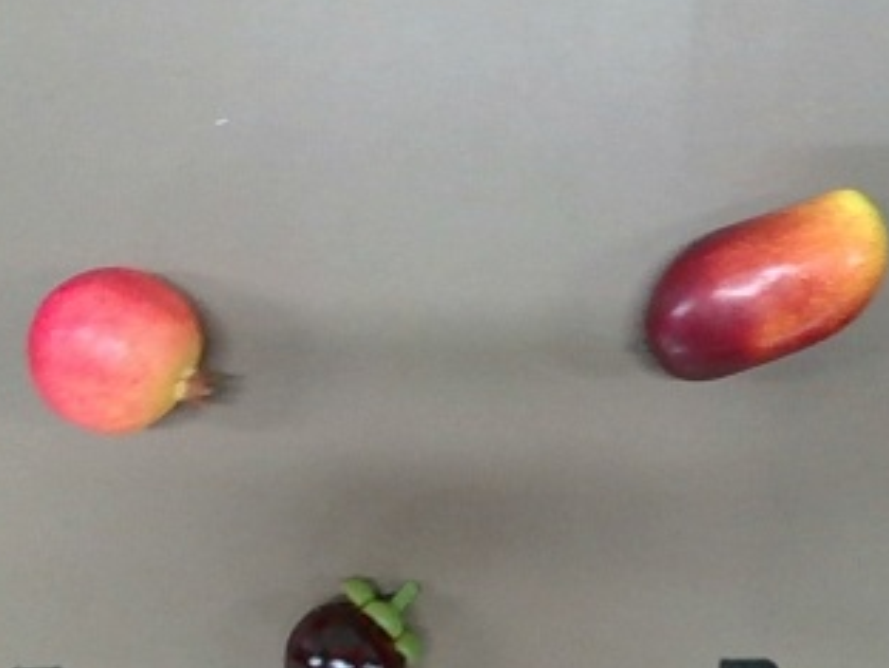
Would it be wrong to deny that the mango is to the left of the round fruit near <120, 353>, from the camera's perspective?
Answer: no
Would turning the camera right swing it away from or toward the mango?
Answer: toward
If the mangosteen and the round fruit near <120, 353> were packed into a tray keeping their left-to-right order from the photo, which end would the mangosteen go in, right or left?
Answer: right
